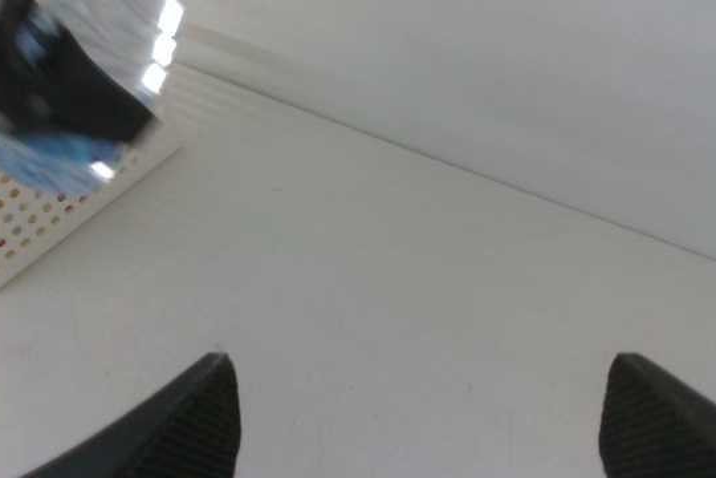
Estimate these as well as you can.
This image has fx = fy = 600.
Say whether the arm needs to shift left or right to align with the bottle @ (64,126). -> Left
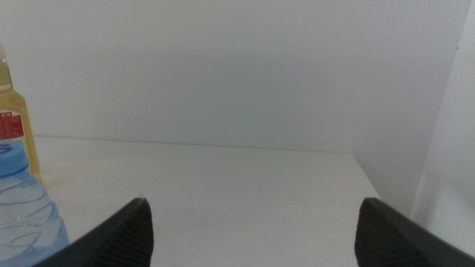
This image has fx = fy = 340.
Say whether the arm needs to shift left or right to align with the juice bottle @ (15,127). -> Left
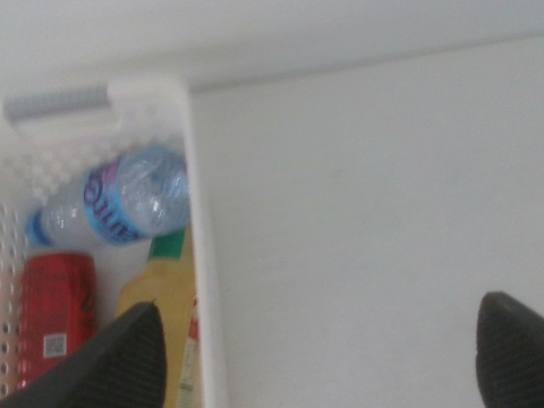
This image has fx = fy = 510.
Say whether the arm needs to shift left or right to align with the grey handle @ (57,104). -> Left
